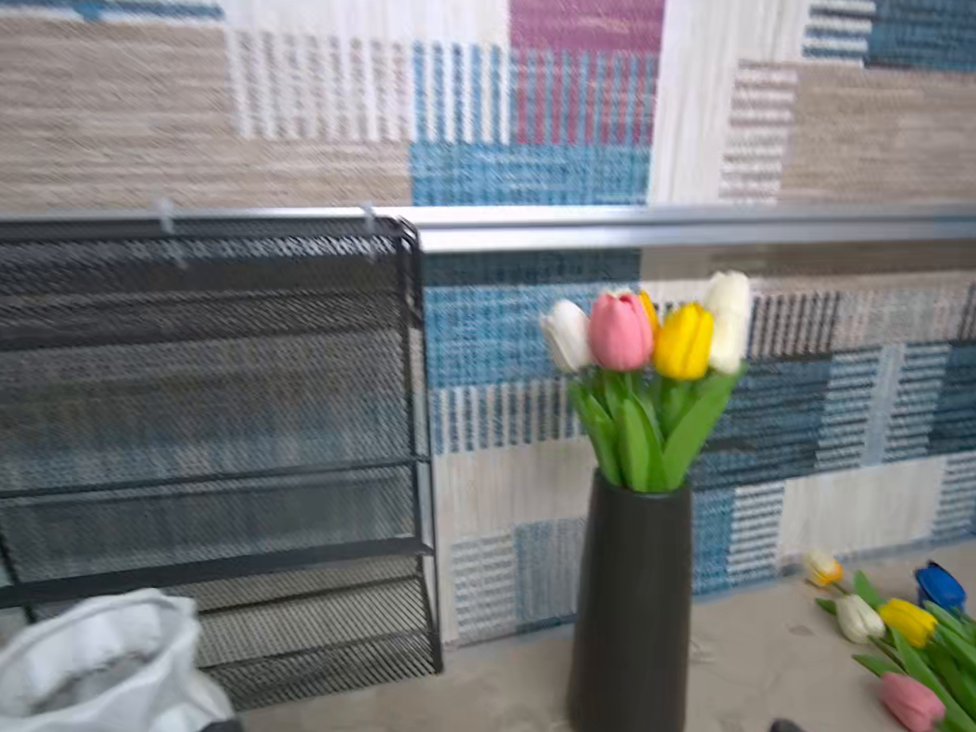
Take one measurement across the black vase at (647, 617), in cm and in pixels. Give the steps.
Actual span ≈ 8.2 cm
Edge pixels: (579, 613), (689, 621)
Apparent span = √((689 - 579)² + (621 - 613)²) = 110 px
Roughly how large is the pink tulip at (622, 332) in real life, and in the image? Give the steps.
Actual span ≈ 3.8 cm
Edge pixels: (589, 331), (653, 333)
Apparent span = √((653 - 589)² + (333 - 331)²) = 64 px
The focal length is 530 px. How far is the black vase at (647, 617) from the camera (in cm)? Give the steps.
Distance = focal length · actual span / apparent span = 530 · 8.2 / 110 = 39.5 cm
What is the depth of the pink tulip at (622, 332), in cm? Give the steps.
Distance = focal length · actual span / apparent span = 530 · 3.8 / 64 = 31.5 cm
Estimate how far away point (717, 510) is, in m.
0.625
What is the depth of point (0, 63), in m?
0.338
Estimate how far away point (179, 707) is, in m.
0.198
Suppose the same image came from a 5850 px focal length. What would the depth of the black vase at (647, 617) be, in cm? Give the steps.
Distance = focal length · actual span / apparent span = 5850 · 8.2 / 110 = 436.1 cm
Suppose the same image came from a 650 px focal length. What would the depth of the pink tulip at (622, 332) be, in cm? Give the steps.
Distance = focal length · actual span / apparent span = 650 · 3.8 / 64 = 38.6 cm
